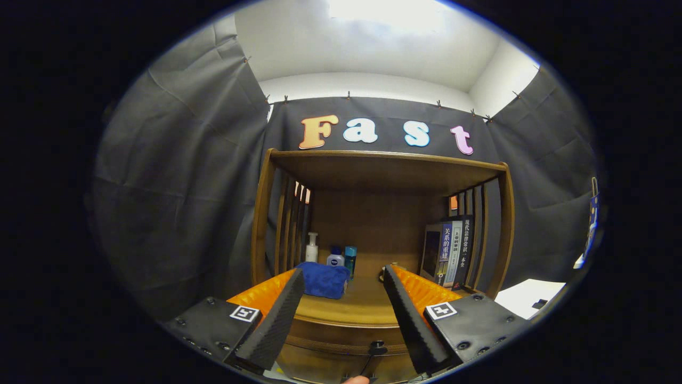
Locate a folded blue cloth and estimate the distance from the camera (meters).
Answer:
(322, 278), 0.436 meters

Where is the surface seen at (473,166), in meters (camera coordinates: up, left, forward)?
(0.084, -0.288, 0.312)

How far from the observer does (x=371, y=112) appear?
1203mm

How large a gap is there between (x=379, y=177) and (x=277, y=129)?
3.708 ft

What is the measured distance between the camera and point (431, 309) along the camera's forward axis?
0.207ft

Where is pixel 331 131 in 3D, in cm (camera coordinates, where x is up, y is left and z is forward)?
(56.9, 10.5, 119.3)

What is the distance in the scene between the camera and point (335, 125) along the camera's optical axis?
1.20 metres

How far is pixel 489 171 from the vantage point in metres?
0.32

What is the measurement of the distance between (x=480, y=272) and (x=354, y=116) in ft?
4.37

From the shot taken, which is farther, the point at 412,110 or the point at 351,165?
the point at 412,110

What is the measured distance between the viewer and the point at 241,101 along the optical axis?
826 millimetres

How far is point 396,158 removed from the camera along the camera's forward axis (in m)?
0.33

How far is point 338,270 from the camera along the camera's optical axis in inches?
19.60

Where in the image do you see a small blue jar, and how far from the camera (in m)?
(335, 258), 0.585 m

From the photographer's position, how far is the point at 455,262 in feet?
1.30

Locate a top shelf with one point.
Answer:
(383, 157)

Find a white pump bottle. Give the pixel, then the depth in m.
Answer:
[312,248], 0.608 m

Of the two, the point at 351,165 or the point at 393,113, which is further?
the point at 393,113

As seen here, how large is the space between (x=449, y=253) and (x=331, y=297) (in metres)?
0.35

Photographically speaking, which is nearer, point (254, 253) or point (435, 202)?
point (254, 253)

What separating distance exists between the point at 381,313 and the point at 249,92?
4.999 ft

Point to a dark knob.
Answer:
(376, 347)
